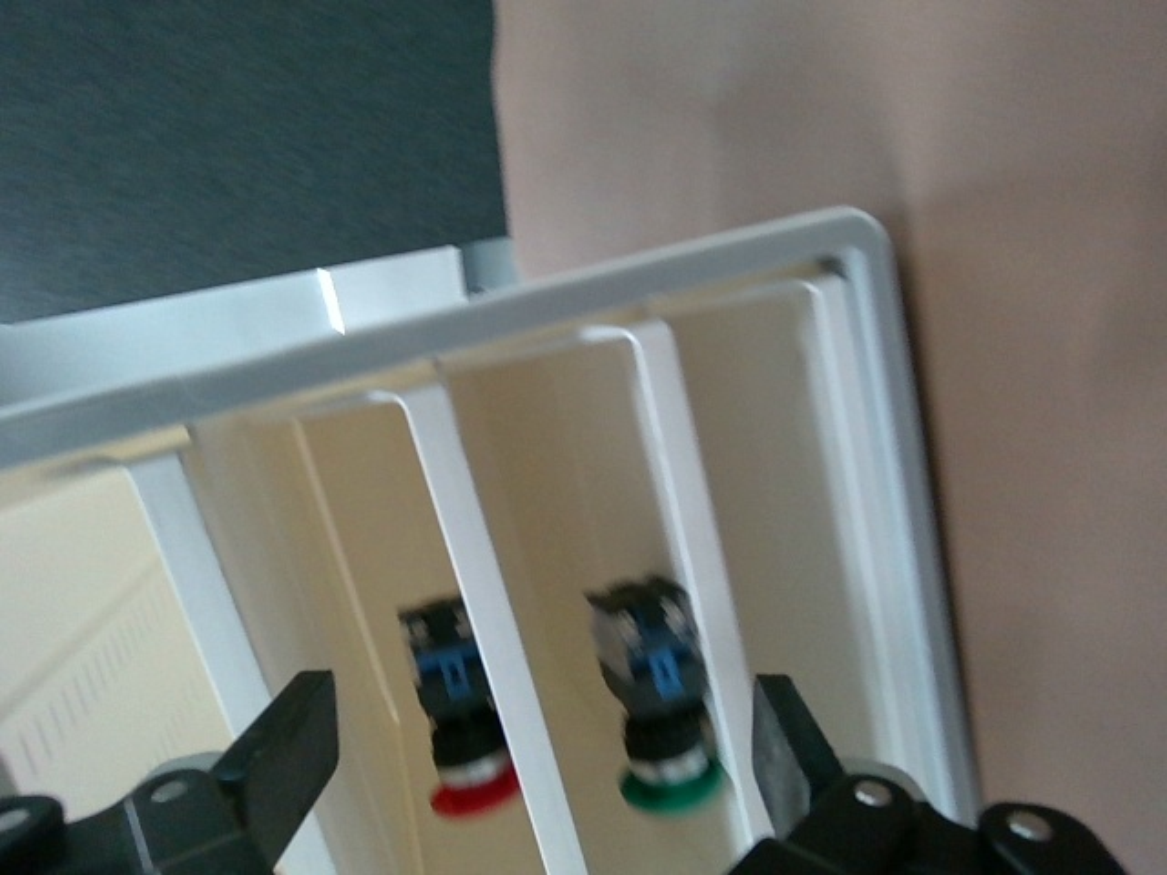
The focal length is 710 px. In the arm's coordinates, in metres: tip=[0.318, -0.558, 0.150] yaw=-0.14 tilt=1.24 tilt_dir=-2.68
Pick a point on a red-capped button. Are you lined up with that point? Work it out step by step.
Red-capped button: pixel (471, 702)
Going straight down, the gripper lands at: (1033, 522)
Offset right in the picture ≈ -0.057 m
Offset up in the picture ≈ -0.071 m
Picture right, in the arm's axes = (cos(yaw), sin(yaw)) = (cos(-0.14), sin(-0.14)) = (0.990, -0.140)
Picture up, in the arm's axes = (-sin(yaw), cos(yaw)) = (0.140, 0.990)
Move = offset right × picture right + offset up × picture up = -0.057 × (0.990, -0.140) + (-0.071) × (0.140, 0.990) = (-0.066, -0.062) m
Target = tip + move = (0.318, -0.558) + (-0.066, -0.062) = (0.252, -0.620) m
Length of the move = √((-0.066)² + (-0.062)²) = 0.091 m
Lined up (within 0.02 m)? 0.091 ≥ 0.02, so no
